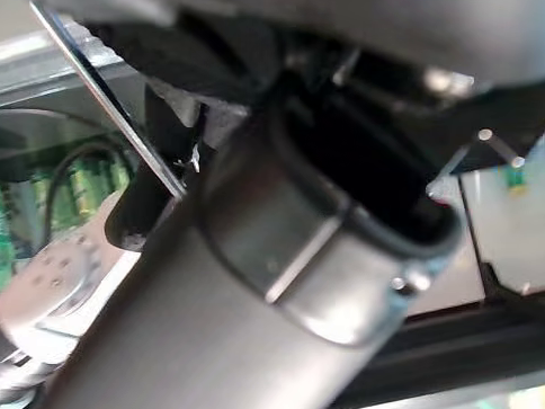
1. What is the depth value of pixel x=48, y=197 in cm?
~59.3 cm
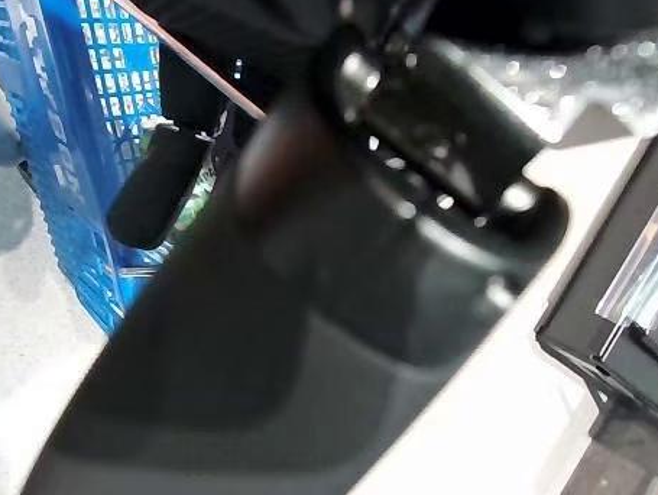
2. What is the depth value of pixel x=613, y=197 in cm?
~80.3 cm
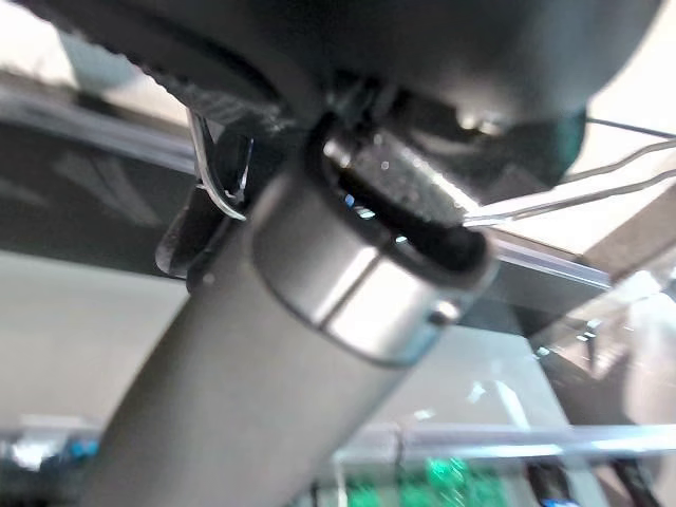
3. What is the depth value of pixel x=564, y=487 in cm?
~45.7 cm
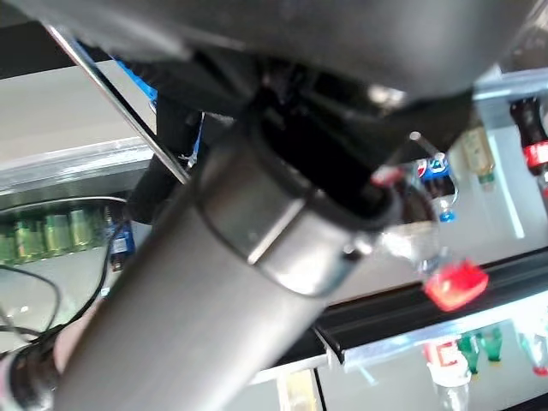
4. What is the depth value of pixel x=422, y=364 in cm?
~70.5 cm
